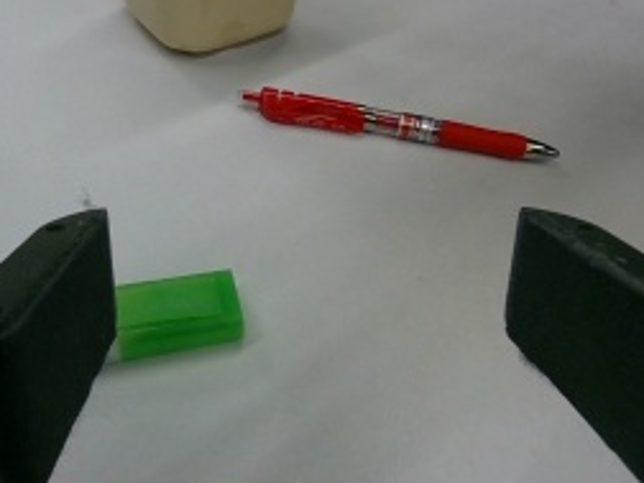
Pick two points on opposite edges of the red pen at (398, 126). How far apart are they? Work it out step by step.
Actual size ≈ 14.5 cm
Edges: (247, 100), (557, 155)
Size in the image = sqrt((557 - 247)^2 + (155 - 100)^2) = 315 px
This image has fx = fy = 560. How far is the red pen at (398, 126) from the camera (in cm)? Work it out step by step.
Distance = focal length * actual size / size in the image = 560 * 14.5 / 315 = 25.8 cm
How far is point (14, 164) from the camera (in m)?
0.234
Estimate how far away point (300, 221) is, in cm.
22.4
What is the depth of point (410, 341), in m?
0.189
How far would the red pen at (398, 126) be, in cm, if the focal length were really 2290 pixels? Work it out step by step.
Distance = focal length * actual size / size in the image = 2290 * 14.5 / 315 = 105.4 cm
